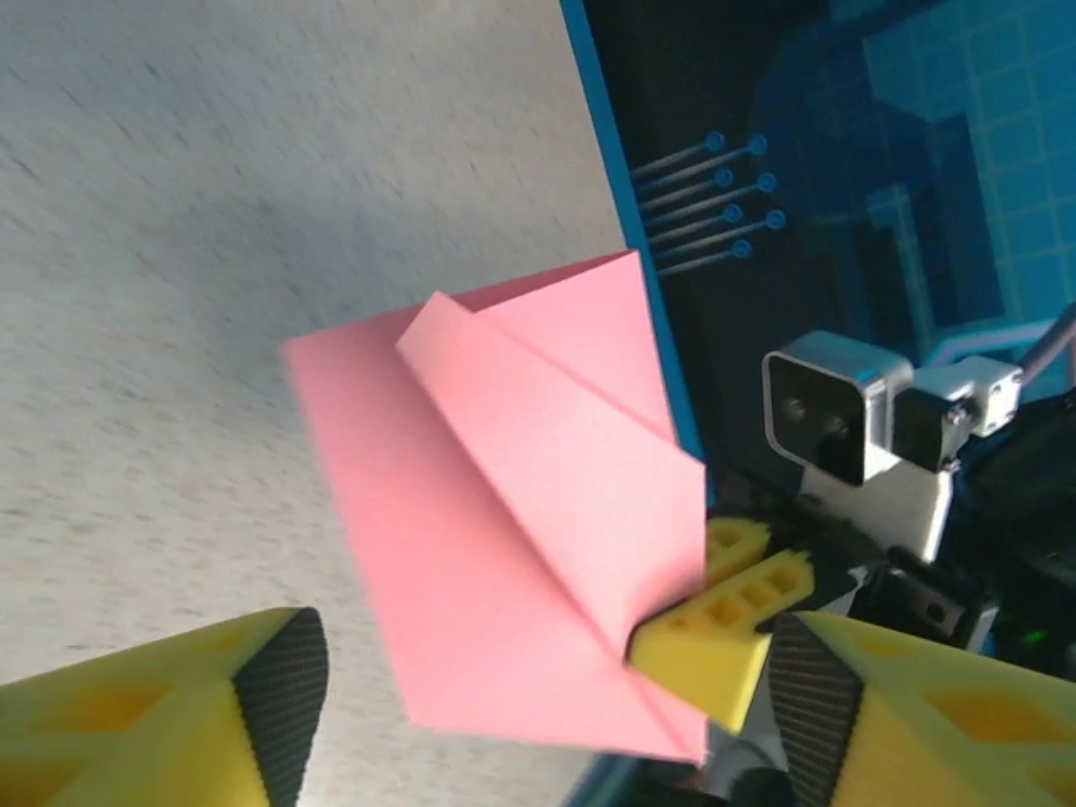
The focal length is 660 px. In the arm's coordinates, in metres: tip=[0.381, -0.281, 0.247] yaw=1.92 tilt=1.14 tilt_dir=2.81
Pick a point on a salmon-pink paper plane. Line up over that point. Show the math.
Salmon-pink paper plane: at (522, 500)
Where the gripper would land: (4, 618)
Error right in the picture ≈ 0.041 m
Error up in the picture ≈ 0.030 m
Picture right, in the arm's axes = (cos(yaw), sin(yaw)) = (cos(1.92), sin(1.92)) = (-0.342, 0.940)
Picture up, in the arm's axes = (-sin(yaw), cos(yaw)) = (-0.940, -0.342)
Move = error right * picture right + error up * picture up = 0.041 * (-0.342, 0.940) + 0.030 * (-0.940, -0.342) = (-0.042, 0.028) m
New position = tip + move = (0.381, -0.281) + (-0.042, 0.028) = (0.339, -0.253) m
Length of the move = sqrt((-0.042)^2 + 0.028^2) = 0.050 m
Already lined up (within 0.02 m)? 0.050 >= 0.02, so no
